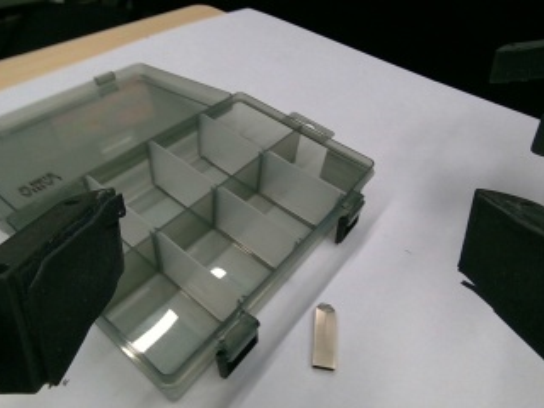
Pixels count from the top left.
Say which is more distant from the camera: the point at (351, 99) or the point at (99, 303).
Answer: the point at (351, 99)
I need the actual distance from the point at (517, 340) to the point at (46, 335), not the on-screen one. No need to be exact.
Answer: 0.26 m
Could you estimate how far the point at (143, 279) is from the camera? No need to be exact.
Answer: 0.22 m
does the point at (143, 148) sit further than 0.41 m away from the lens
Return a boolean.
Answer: false
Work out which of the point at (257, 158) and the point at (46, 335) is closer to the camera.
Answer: the point at (46, 335)
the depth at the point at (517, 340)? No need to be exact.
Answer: 0.23 m
